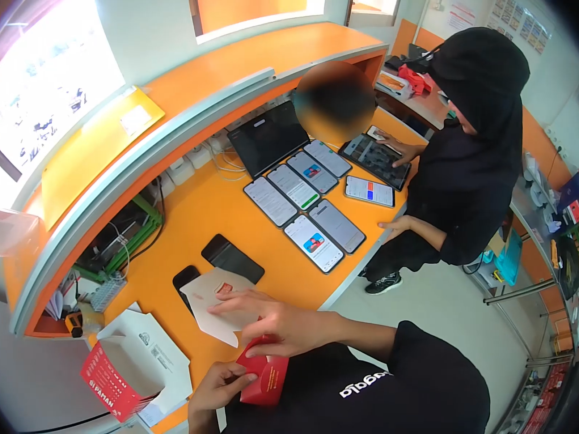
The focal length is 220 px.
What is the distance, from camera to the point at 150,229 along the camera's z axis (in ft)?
1.733

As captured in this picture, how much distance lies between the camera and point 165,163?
0.338 metres

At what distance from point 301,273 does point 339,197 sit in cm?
25.0

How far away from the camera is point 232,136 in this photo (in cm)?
60.5

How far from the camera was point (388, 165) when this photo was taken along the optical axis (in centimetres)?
70.6

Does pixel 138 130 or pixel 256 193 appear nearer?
pixel 138 130

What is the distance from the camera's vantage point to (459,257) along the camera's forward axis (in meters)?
0.479

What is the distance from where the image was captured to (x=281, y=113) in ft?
3.462

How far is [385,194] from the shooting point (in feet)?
2.147

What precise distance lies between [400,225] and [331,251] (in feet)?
0.758

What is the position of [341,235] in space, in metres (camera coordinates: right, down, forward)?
(0.139, 0.050, 0.587)

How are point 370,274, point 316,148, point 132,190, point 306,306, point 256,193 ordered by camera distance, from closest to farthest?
point 132,190 < point 306,306 < point 256,193 < point 316,148 < point 370,274

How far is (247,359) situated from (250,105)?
0.452 m

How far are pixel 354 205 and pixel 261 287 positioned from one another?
351 millimetres

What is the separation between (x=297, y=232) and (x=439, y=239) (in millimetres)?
412

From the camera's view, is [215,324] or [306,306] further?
[306,306]

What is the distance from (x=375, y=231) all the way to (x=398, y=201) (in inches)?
5.71

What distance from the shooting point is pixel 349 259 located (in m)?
0.570

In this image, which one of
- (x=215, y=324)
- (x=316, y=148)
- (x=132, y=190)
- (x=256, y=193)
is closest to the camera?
(x=215, y=324)

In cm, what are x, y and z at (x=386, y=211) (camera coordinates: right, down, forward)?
(29.8, -1.7, 63.4)

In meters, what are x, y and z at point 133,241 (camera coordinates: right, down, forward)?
(-0.422, 0.064, 0.492)

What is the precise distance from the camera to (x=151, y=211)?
50.7 cm
